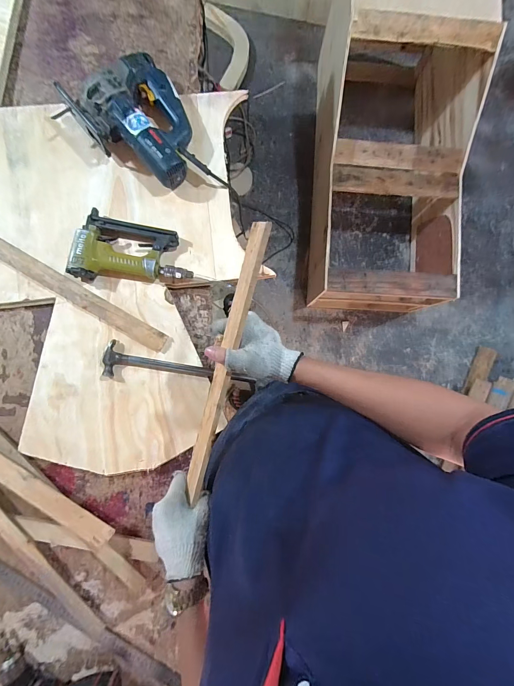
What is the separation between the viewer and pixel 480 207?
4.751 ft

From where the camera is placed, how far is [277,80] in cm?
144.0

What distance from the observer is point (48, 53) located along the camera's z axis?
0.640m

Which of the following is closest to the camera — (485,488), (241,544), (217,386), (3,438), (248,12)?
(485,488)

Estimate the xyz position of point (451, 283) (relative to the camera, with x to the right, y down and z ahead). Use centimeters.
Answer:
(71.2, -21.9, 110.8)

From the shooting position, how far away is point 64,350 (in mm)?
625

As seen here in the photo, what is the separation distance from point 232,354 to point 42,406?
47.0 centimetres

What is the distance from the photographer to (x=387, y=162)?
3.668 ft

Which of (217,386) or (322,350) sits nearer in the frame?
(217,386)

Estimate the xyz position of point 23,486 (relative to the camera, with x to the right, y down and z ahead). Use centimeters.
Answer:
(-45.1, 27.6, 58.4)

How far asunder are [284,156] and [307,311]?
73.8cm

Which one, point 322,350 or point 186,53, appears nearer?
point 186,53

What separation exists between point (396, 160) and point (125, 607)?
1525 mm

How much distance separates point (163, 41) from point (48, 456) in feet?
3.002

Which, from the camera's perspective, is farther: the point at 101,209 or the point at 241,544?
the point at 101,209

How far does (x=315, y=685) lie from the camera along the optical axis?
16.1 centimetres

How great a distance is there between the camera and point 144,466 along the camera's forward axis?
0.616 metres

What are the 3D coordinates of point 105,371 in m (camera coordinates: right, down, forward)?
(-0.307, 0.058, 0.613)

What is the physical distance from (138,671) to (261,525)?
619 millimetres

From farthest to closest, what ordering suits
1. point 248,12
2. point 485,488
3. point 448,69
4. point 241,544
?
1. point 248,12
2. point 448,69
3. point 241,544
4. point 485,488

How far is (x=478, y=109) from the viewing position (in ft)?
3.481

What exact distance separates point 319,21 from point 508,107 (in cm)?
102.2

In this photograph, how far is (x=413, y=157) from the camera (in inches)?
43.58
